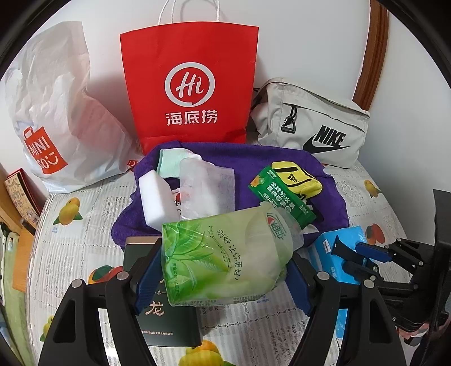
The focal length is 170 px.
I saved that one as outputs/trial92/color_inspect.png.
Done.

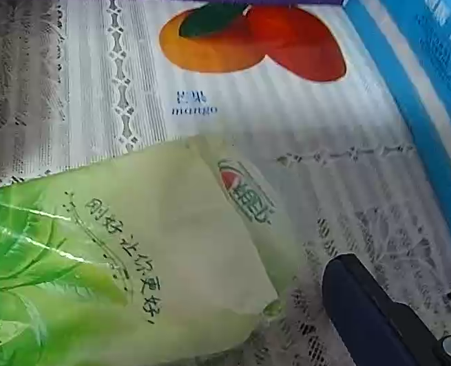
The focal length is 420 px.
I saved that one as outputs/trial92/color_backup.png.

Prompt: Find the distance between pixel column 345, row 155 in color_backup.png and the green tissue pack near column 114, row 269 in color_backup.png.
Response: 9.9 cm

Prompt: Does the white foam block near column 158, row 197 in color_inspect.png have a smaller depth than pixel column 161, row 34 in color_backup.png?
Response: nope

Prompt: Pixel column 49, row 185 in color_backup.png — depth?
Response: 9.6 cm

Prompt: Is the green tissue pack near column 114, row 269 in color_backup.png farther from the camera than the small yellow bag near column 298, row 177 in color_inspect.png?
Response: nope

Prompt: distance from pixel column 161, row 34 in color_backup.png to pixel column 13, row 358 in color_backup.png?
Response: 13.4 cm

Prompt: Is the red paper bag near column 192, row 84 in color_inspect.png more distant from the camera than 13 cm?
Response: yep

